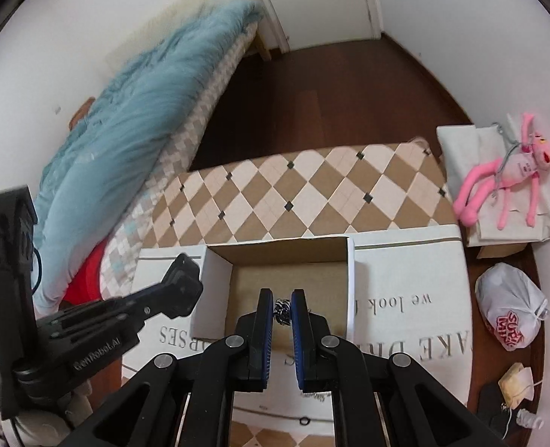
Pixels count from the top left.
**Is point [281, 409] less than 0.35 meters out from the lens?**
yes

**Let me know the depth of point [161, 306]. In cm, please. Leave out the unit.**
15.5

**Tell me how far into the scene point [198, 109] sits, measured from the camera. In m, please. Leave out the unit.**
0.667

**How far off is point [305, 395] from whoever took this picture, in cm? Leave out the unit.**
22.3

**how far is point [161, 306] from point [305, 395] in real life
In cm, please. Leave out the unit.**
20.2

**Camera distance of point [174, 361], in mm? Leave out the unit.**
63

